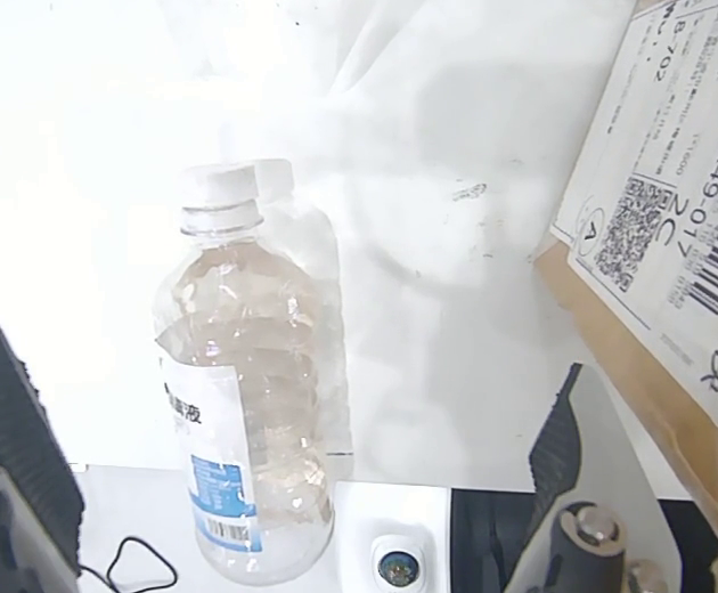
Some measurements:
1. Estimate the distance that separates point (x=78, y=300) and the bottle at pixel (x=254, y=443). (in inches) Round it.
That's roughly 5in.
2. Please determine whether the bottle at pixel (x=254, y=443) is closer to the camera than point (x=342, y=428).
yes
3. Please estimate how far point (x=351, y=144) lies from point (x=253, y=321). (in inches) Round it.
That's roughly 3in.
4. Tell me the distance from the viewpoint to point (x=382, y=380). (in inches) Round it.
I'd estimate 10in.
